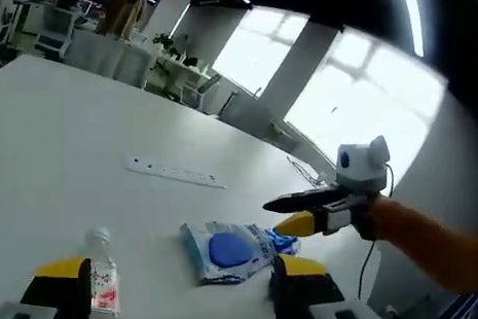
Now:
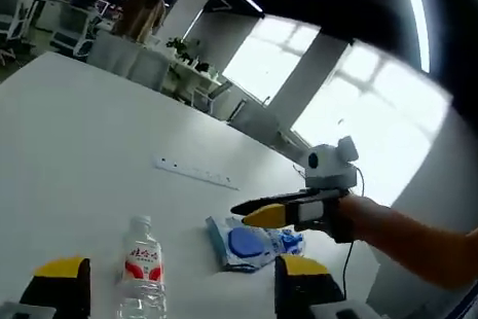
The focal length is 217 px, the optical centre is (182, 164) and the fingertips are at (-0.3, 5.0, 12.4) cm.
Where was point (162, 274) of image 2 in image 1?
[116, 298]
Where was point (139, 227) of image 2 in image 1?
[95, 242]
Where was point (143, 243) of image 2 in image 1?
[96, 263]
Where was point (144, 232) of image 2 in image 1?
[101, 247]
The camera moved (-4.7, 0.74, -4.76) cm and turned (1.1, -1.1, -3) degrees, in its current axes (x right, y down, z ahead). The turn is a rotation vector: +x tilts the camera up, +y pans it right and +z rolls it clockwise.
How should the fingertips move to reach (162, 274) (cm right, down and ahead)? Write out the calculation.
Same point in image 1: (116, 298)
Lens distortion: too large to triangulate
Depth ≈ 23.0 cm
Right of the camera ≈ -2.4 cm
Down from the camera ≈ 12.9 cm
Offset = (right, down, depth) - fingertips = (-2.4, 12.9, 23.0) - (-0.3, 5.0, 12.4) = (-2.1, 7.9, 10.6) cm
Between the fingers? no
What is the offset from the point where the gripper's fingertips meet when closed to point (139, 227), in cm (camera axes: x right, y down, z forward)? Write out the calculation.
Same point in image 1: (95, 242)
Lens distortion: too large to triangulate
Depth ≈ 28.2 cm
Right of the camera ≈ -5.9 cm
Down from the camera ≈ 8.6 cm
Offset = (right, down, depth) - fingertips = (-5.9, 8.6, 28.2) - (-0.3, 5.0, 12.4) = (-5.6, 3.6, 15.8) cm
Between the fingers? no
